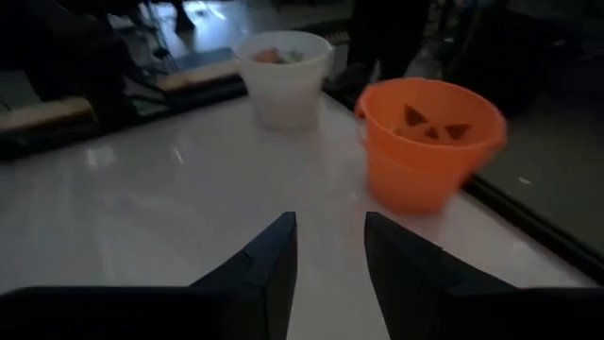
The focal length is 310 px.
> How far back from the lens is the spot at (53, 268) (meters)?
0.316
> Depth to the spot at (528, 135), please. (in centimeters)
190.4
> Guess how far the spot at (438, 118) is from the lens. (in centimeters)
39.5
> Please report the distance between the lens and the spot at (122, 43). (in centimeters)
46.1
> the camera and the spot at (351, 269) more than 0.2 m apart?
yes
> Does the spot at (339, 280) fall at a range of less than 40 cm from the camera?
yes
